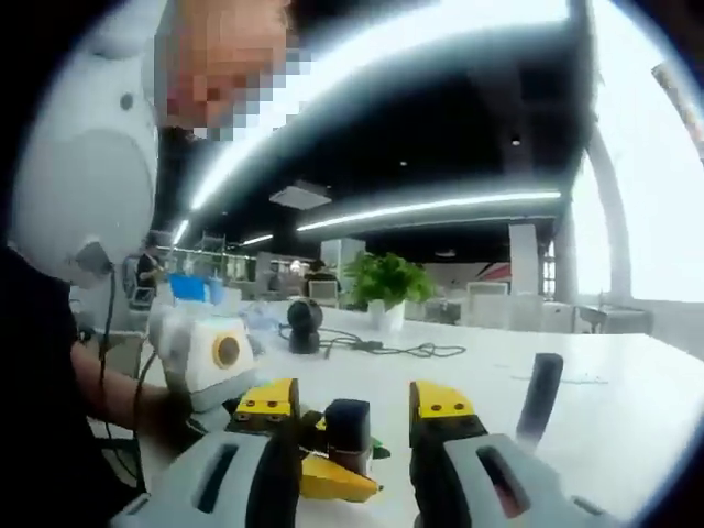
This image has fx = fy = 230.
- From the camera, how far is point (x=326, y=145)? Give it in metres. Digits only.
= 2.662
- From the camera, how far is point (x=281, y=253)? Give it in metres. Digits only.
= 5.264
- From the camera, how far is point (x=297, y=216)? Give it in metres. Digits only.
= 4.893
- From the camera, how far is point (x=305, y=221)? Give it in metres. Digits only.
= 5.104
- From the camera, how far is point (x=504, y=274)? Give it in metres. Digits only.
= 4.321
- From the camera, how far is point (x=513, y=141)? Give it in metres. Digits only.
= 2.026
